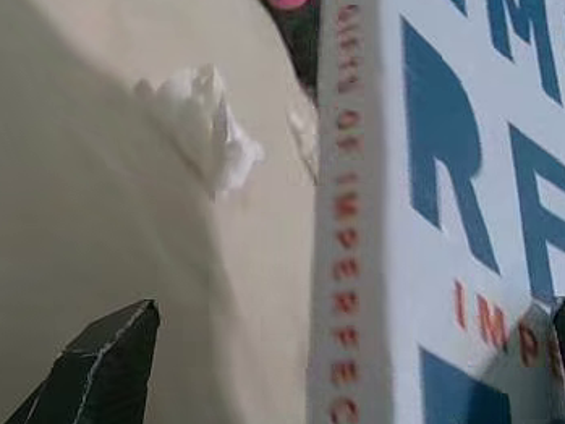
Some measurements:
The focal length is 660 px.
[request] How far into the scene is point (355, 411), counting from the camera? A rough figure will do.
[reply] 8cm
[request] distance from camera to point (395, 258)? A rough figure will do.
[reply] 9cm
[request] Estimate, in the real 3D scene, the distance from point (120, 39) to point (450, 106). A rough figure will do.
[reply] 17cm
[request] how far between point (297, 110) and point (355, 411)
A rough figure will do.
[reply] 38cm
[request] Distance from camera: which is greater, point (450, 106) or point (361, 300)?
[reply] point (450, 106)
